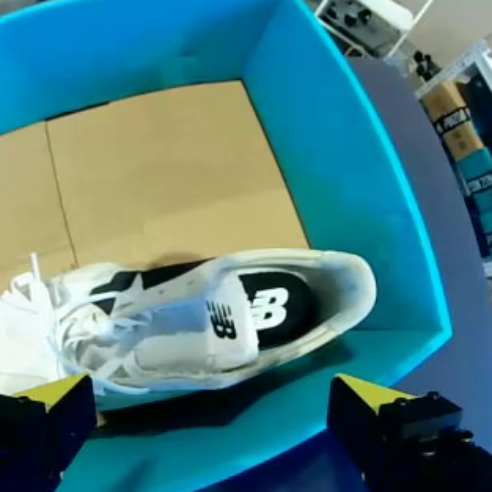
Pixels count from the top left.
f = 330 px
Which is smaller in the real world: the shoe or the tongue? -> the tongue
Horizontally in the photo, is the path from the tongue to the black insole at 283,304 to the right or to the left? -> right
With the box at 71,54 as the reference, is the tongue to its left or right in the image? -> right
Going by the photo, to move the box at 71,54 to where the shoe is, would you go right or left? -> right
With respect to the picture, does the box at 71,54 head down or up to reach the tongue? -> down
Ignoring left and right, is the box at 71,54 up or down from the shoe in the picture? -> up
